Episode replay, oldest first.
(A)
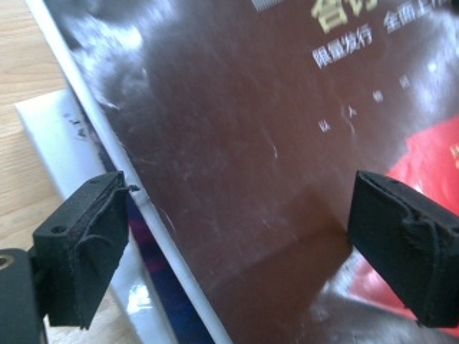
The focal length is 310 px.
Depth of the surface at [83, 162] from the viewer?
~5.5 in
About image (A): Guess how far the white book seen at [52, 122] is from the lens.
~5.9 in
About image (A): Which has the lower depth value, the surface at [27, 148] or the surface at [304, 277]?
The surface at [304, 277]
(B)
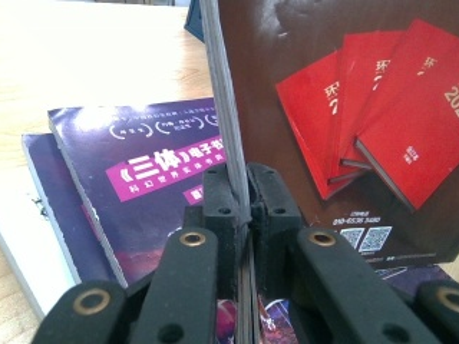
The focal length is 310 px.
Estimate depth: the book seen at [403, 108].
~5.8 in
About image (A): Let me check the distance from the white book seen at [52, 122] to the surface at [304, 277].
~5.4 in
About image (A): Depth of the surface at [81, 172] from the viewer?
~5.3 in
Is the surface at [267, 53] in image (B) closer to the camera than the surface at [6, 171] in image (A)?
Yes
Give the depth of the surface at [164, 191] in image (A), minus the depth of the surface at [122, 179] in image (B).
-2.4 in
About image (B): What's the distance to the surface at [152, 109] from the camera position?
~9.0 in
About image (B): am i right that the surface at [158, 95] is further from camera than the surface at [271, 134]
Yes
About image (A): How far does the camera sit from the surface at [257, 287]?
~4.5 in
